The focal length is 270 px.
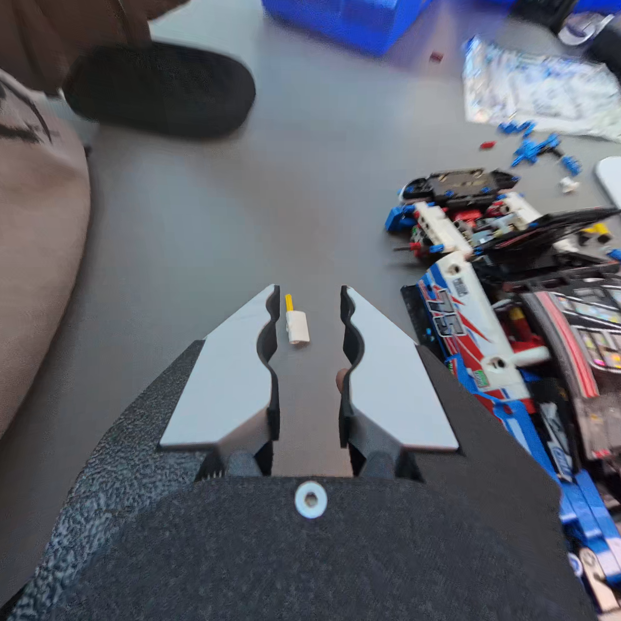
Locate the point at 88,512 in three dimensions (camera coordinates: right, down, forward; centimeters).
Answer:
(-4.2, 3.9, 5.1)

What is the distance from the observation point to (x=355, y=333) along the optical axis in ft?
0.328

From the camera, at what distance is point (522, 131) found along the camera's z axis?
0.306 metres

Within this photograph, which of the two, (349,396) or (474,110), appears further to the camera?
(474,110)

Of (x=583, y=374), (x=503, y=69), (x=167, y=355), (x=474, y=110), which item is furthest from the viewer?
(x=503, y=69)

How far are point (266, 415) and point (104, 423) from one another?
0.536 ft

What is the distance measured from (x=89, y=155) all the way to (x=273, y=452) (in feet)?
1.034

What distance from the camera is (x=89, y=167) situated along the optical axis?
0.253 meters

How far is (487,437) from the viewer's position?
6.3 centimetres

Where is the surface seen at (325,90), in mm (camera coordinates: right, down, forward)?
(19, -257, 316)

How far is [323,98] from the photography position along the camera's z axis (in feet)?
1.018

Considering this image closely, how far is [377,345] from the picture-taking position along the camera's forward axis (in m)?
0.092

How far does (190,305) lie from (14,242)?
11.1 cm

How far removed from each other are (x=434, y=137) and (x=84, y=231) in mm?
351

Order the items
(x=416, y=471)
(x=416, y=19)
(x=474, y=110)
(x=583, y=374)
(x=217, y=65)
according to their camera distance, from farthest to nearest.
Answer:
(x=416, y=19) → (x=474, y=110) → (x=217, y=65) → (x=583, y=374) → (x=416, y=471)

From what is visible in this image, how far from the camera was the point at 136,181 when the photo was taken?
0.250 meters

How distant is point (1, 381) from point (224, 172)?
22.3cm

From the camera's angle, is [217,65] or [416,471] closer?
[416,471]

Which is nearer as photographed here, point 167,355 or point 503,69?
point 167,355

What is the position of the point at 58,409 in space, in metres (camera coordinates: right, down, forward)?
(-0.162, 0.064, 0.173)

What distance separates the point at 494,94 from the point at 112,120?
0.435 meters

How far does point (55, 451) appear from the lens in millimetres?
163

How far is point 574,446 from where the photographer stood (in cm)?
12.2
